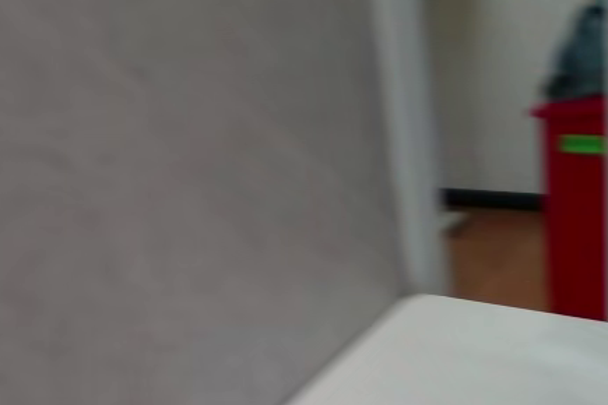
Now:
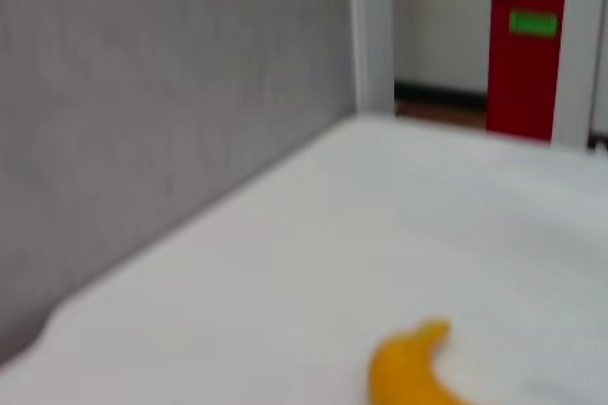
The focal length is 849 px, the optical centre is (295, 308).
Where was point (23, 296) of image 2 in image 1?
out of view
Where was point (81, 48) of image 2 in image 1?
[178, 305]
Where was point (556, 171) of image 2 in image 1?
[596, 347]
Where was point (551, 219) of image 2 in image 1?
[592, 401]
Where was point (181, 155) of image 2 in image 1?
[262, 365]
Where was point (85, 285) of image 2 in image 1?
out of view
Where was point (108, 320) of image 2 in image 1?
out of view
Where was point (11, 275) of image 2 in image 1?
out of view
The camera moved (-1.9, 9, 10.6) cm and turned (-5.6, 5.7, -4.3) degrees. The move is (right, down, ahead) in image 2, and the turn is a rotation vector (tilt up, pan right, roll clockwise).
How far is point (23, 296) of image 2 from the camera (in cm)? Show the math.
In image 1: out of view, so can't triangulate
Estimated depth ≈ 55.3 cm
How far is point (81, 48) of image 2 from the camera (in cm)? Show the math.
In image 1: (178, 305)
Lens distortion: small
Corrected for the turn = (178, 305) rotated by (5.6, -5.7, 4.3) degrees = (93, 209)
Parallax in y = 209 - 48 = 161 px
Pixels from centre = 209 - 308 = -99 px
Depth = (focal length · move down - pixels from centre · move ahead) / parallax = (849 · 9 - (-99) · 10.6) / 161 = (7641 - (-1049.4)) / 161 = 8690.4 / 161 = 54.0 cm
